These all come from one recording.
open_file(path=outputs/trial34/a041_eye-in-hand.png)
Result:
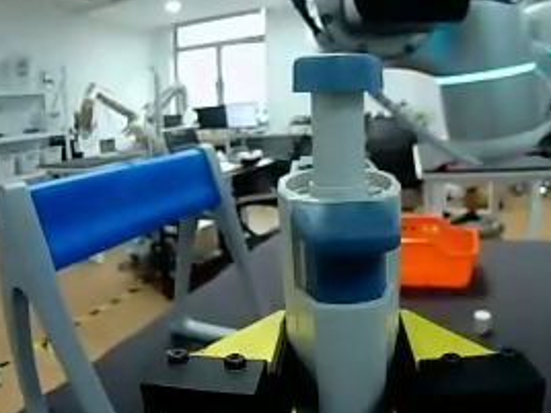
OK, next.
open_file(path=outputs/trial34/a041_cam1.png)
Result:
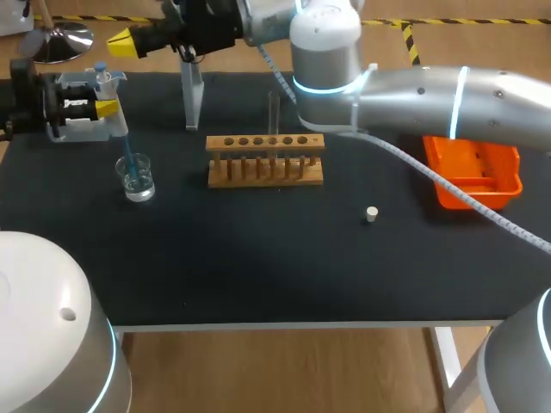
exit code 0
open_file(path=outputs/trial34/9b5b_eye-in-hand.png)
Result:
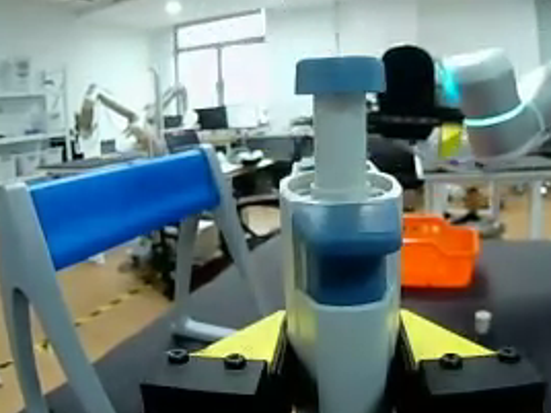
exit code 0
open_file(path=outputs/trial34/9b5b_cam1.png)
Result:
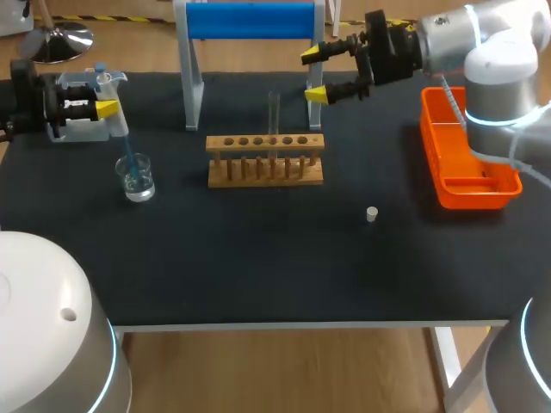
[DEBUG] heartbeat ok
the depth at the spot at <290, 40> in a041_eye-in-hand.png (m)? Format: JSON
{"result_m": 5.68}
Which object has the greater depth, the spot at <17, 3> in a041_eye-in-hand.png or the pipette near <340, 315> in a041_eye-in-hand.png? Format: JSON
{"result": "spot at <17, 3> in a041_eye-in-hand.png"}
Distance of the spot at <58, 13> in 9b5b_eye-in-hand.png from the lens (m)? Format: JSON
{"result_m": 4.63}
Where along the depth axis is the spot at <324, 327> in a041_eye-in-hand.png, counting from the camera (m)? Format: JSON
{"result_m": 0.08}
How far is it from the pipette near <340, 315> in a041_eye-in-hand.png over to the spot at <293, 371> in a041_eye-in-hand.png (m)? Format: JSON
{"result_m": 0.02}
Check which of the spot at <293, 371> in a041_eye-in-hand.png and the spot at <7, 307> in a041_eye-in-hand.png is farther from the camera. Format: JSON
{"result": "spot at <7, 307> in a041_eye-in-hand.png"}
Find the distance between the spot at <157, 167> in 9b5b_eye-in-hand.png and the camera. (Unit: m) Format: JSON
{"result_m": 0.44}
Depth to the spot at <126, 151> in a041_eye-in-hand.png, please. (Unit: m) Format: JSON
{"result_m": 3.69}
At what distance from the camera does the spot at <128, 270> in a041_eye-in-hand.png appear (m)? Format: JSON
{"result_m": 3.05}
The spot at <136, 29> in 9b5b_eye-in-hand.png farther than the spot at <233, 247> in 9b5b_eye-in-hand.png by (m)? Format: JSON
{"result_m": 5.43}
